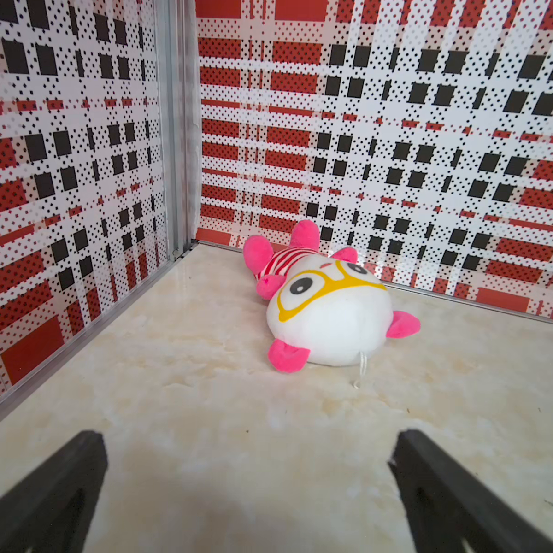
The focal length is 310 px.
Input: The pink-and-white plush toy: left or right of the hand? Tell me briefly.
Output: To bring the tool in line with the pink-and-white plush toy, nudge it right.
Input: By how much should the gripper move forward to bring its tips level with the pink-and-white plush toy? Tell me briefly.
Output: To be level with the pink-and-white plush toy, the gripper must still advance 0.165 m.
